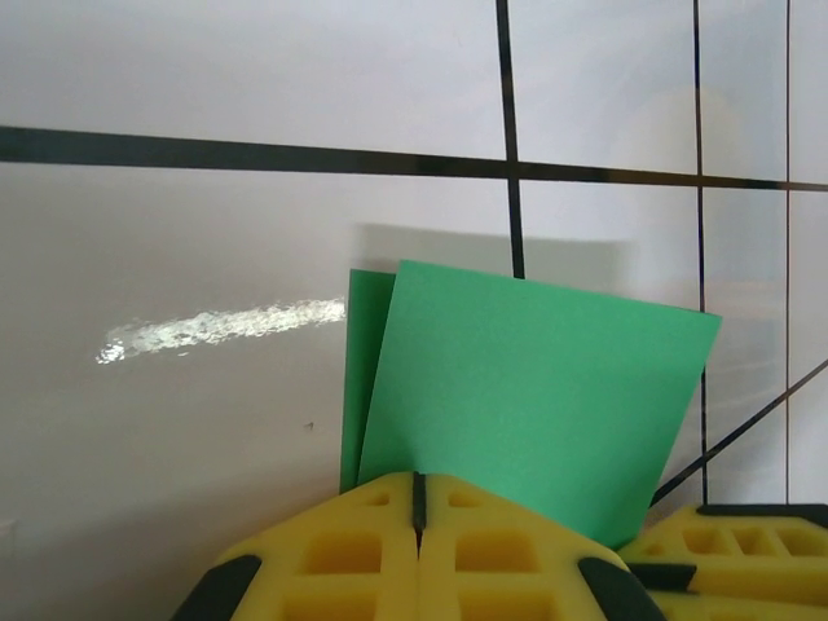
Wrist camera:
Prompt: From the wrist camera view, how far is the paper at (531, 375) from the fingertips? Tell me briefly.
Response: About 34 mm straight-line.

